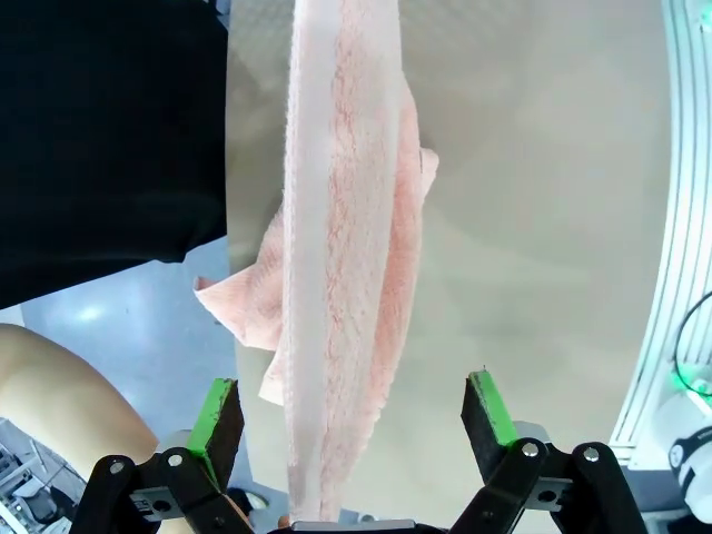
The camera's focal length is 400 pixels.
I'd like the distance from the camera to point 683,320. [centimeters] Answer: 52.7 centimeters
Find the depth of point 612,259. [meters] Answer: 0.426 meters
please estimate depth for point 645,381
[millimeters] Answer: 571 millimeters
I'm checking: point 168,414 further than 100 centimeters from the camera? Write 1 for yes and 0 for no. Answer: 1
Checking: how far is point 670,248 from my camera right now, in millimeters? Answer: 512 millimeters
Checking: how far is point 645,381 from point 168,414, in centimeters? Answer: 224.1 centimeters
